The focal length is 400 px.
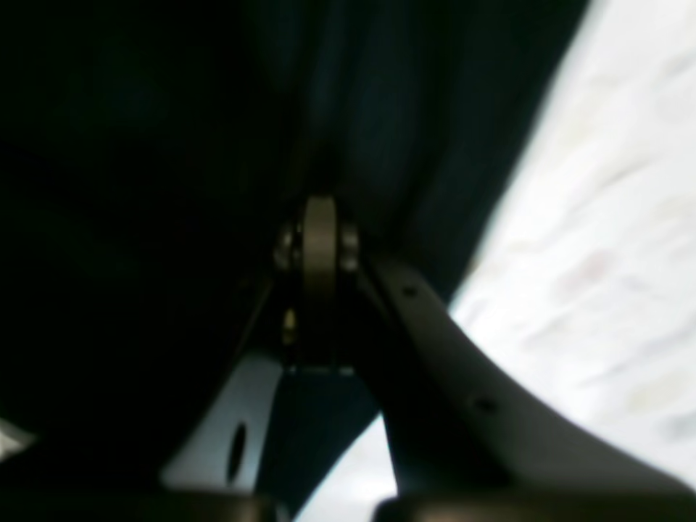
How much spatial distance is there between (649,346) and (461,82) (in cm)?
13.6

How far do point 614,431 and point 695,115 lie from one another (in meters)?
0.132

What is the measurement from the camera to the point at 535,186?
0.520 feet

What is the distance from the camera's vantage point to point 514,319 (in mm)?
168

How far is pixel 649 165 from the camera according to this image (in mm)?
159

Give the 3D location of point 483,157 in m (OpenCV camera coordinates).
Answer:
(0.048, -0.037, 0.144)

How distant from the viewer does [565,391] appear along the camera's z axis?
0.174 metres

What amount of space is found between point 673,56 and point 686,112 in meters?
0.022

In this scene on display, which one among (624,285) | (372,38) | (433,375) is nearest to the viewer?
(433,375)

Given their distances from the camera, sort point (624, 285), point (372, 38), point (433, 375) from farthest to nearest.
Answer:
1. point (624, 285)
2. point (372, 38)
3. point (433, 375)

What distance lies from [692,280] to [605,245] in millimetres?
41

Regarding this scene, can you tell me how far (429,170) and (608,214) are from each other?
78 millimetres

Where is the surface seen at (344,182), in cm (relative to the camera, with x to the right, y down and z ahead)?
(-0.2, -2.8, 14.0)

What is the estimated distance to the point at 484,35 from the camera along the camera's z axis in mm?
135

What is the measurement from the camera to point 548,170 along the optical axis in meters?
0.157

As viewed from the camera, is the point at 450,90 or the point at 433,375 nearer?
the point at 433,375

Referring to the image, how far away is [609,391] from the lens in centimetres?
17.6

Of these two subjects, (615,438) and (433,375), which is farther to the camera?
(615,438)

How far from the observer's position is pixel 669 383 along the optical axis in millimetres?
177

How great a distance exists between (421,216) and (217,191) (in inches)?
2.90

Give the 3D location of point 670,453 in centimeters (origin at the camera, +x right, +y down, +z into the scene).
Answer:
(14.3, 8.5, 18.2)

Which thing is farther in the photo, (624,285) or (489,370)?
(624,285)

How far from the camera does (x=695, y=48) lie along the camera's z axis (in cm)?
15.0
